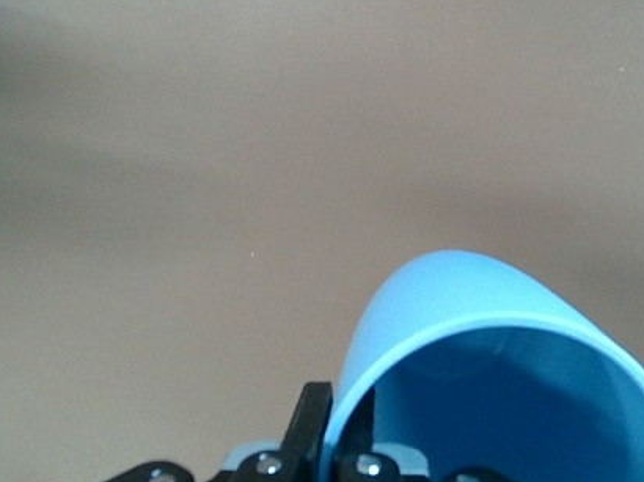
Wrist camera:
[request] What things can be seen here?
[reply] Blue cup, black gripper parts, screws, plain beige surface
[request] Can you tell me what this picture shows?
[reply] A light blue cup-like object is held at the bottom of the view by a black gripper with metal screws, against a plain greyish-beige surface.
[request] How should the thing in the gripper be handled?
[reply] Grip the rim gently, without squeezing hard
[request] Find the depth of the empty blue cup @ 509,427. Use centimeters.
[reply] 19.6 cm
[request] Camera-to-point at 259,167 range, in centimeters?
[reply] 50.7 cm
